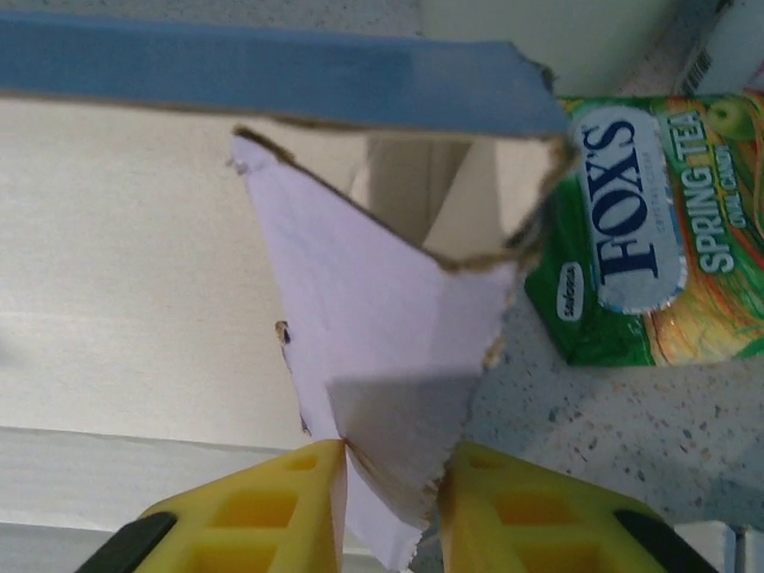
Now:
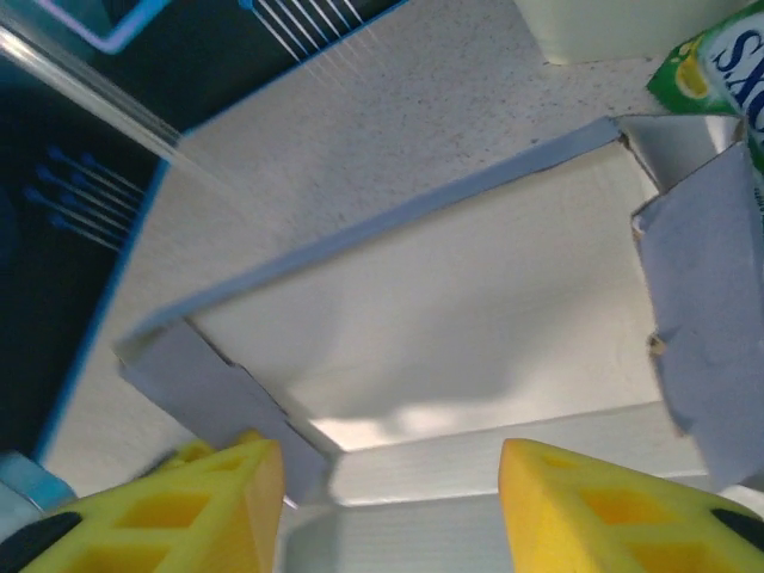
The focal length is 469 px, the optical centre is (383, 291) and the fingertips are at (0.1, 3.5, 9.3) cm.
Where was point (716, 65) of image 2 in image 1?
[584, 138]
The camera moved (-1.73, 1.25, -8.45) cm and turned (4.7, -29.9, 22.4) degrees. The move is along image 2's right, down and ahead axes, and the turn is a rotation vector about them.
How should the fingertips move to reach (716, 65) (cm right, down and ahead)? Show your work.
Match in image 1: (584, 138)
Lens distortion: small
Corrected for the turn = (584, 138) rotated by (-4.7, 29.9, -22.4) degrees = (857, -26)
Parallax in x = 857 − 716 = 141 px
Pixels from centre = 857 − 383 = 474 px
Depth = (focal length × move right − pixels from centre × move ahead) ÷ parallax = (469 × (-1.73) − 474 × (-8.45)) ÷ 141 = (-811.37 − (-4005.3)) ÷ 141 = 3193.93 ÷ 141 = 22.7 cm
Right of the camera ≈ 16.3 cm
Down from the camera ≈ -11.1 cm
From the fingertips = (right, down, depth) − fingertips = (16.3, -11.1, 22.7) − (0.1, 3.5, 9.3) = (16.2, -14.6, 13.4) cm
Is that point where the fingertips would close? no
